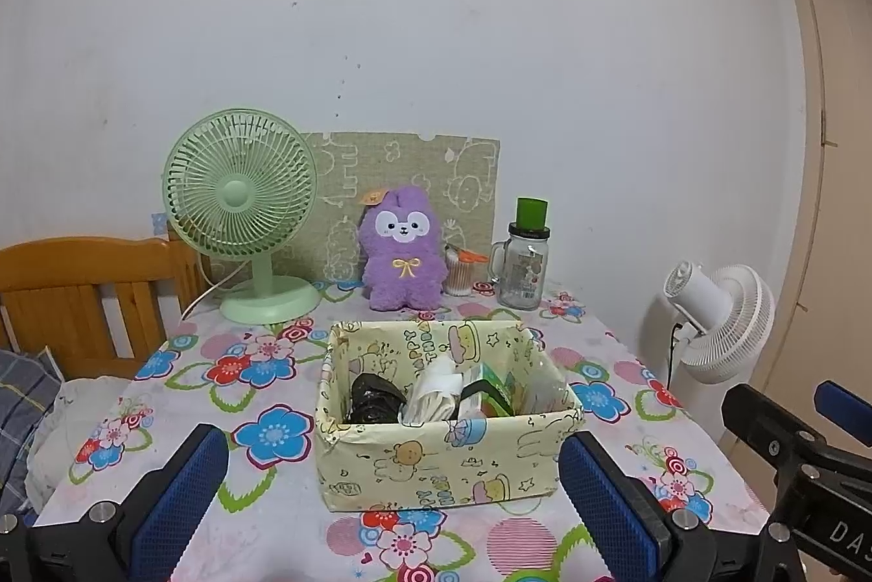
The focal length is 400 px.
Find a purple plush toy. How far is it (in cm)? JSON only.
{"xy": [399, 233], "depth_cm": 64.1}
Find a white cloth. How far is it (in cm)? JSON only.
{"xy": [82, 403], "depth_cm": 49.6}
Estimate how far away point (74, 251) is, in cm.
66.0
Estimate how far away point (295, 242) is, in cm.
73.9
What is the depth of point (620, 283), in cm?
81.3
